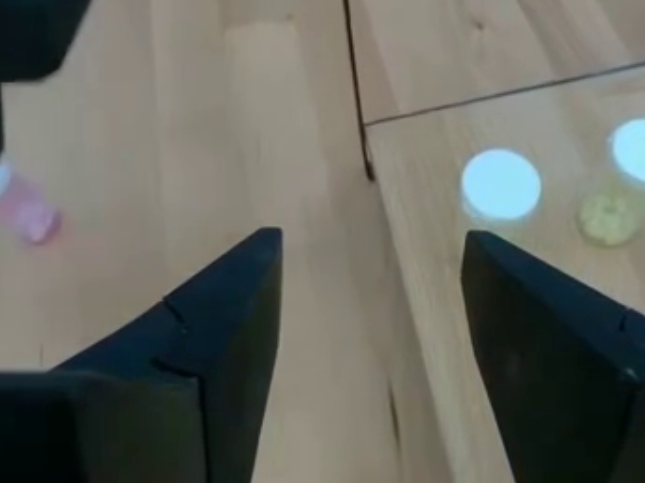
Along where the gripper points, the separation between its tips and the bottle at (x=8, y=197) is 17.6 cm.
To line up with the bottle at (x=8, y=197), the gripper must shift left.
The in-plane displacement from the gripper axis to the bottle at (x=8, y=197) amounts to 16.5 cm to the left and 6.6 cm down.
